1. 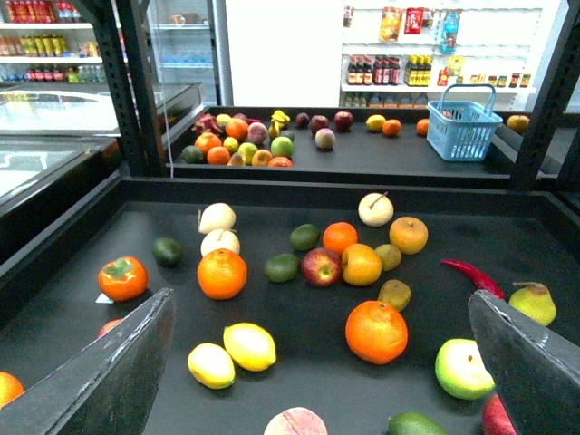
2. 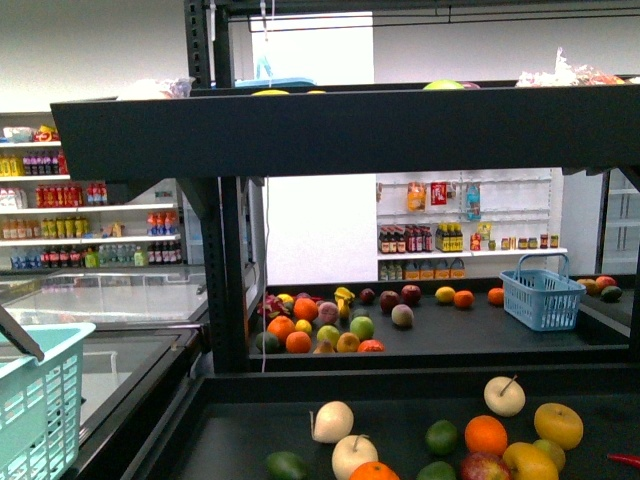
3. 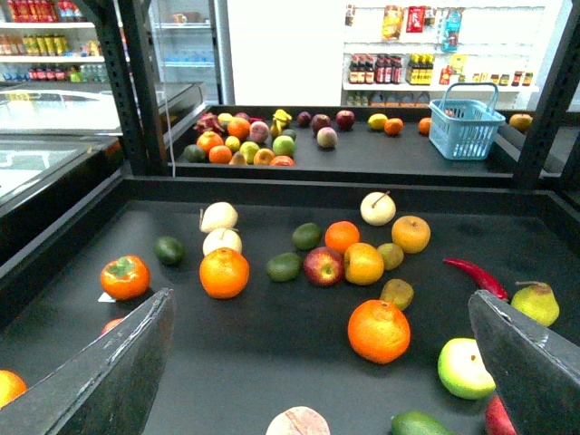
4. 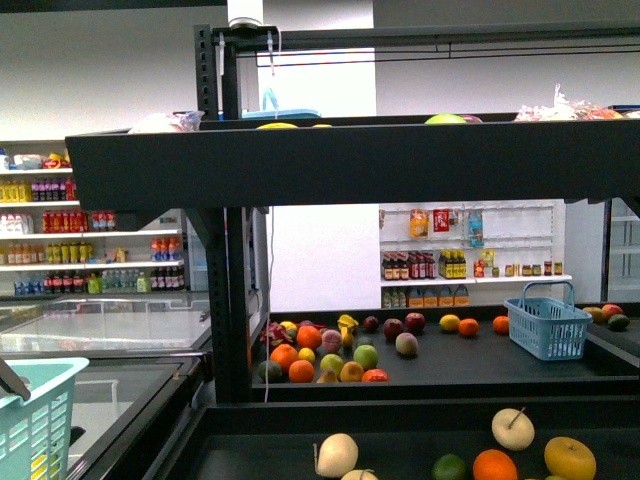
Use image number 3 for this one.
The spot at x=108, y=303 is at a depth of 71.0 cm.
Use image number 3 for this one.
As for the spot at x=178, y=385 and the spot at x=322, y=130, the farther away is the spot at x=322, y=130.
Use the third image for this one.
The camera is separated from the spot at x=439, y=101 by 156.0 cm.
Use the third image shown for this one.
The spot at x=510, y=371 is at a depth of 8.5 cm.
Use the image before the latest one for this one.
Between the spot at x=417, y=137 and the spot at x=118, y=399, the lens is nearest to the spot at x=118, y=399.
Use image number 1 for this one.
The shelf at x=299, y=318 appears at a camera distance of 67.2 cm.
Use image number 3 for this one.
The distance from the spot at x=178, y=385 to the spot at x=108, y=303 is 25.9 cm.
